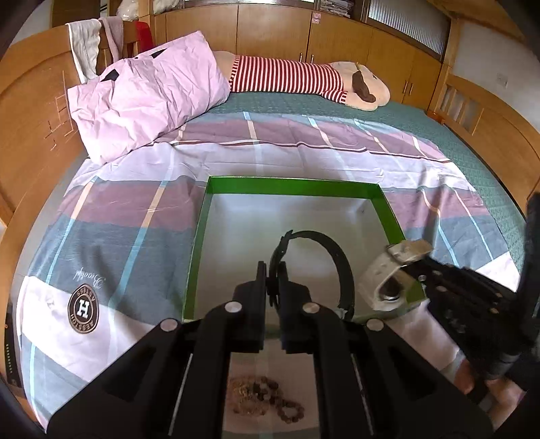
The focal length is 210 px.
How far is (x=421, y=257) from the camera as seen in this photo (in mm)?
150

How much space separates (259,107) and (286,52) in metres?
0.547

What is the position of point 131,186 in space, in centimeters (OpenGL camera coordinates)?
(-29.9, 6.1, -37.4)

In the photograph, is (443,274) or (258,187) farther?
(258,187)

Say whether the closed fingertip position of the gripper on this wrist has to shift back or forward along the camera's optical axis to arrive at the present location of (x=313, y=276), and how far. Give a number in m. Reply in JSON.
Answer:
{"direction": "forward", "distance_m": 0.145}

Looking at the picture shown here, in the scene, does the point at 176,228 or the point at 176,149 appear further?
the point at 176,149

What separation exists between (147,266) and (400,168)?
0.642 meters

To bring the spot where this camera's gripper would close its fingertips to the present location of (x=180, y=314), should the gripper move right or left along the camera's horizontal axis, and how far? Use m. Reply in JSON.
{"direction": "left", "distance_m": 0.116}

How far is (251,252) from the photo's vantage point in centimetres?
30.1

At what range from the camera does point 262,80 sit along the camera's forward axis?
0.773 metres

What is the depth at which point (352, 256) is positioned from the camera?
30.5 cm

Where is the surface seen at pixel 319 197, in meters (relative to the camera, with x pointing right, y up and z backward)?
(0.082, 0.029, -0.336)

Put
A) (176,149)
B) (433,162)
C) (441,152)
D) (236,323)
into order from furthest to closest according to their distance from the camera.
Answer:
(441,152), (433,162), (176,149), (236,323)

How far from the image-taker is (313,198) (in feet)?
1.106

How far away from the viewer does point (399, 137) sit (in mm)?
630

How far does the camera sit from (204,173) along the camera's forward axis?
41.2 cm

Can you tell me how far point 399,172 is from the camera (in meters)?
0.482

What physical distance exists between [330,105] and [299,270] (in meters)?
0.774

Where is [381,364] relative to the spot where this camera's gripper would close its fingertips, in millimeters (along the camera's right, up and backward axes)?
(34, -11, 86)

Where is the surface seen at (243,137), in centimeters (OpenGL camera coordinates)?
(-6.9, 20.3, -51.9)

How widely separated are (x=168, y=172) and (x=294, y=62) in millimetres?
811

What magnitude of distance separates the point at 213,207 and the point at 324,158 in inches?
11.84

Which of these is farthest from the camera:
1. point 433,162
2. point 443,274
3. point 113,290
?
point 433,162

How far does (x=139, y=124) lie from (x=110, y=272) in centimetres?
39.5

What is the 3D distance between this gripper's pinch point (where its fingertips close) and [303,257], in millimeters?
174

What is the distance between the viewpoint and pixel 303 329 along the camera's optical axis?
0.222 ft

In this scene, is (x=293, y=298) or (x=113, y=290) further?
(x=113, y=290)
